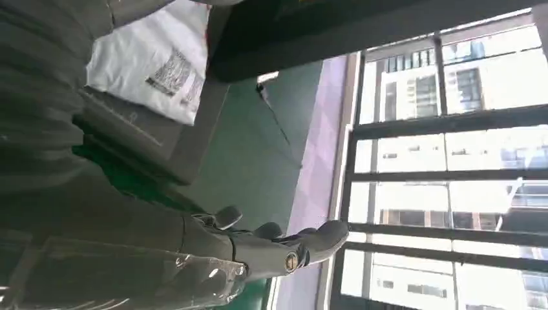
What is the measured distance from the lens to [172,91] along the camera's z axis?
0.824 ft

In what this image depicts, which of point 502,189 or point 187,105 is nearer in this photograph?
point 187,105

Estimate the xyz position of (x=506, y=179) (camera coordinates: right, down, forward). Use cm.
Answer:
(156.3, 14.9, 185.9)

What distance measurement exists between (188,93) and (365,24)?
0.17m

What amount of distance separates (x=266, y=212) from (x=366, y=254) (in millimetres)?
1855

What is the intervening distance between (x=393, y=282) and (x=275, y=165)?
1.88 metres

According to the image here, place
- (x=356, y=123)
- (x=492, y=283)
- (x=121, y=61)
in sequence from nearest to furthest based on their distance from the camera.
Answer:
(x=121, y=61), (x=492, y=283), (x=356, y=123)

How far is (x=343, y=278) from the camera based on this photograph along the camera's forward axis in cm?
199.8

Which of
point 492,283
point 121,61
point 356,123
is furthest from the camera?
point 356,123

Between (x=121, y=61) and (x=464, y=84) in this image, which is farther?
(x=464, y=84)

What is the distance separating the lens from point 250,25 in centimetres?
31.9

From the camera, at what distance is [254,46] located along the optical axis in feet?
0.96

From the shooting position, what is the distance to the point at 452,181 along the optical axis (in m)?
2.01

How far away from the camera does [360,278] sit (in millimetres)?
2014

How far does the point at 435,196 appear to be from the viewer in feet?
6.70

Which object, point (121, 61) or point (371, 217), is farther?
point (371, 217)

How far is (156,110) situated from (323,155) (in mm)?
1763

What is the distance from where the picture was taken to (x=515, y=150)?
191.3cm

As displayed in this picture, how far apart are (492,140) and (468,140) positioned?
0.15 metres

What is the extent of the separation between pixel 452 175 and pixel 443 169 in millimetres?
83

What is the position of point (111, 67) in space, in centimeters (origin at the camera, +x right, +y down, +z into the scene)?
(-12.1, -6.7, 20.6)

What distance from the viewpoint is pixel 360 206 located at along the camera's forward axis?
2.23 metres

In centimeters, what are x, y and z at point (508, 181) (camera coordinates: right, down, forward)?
(159.0, 16.8, 187.5)
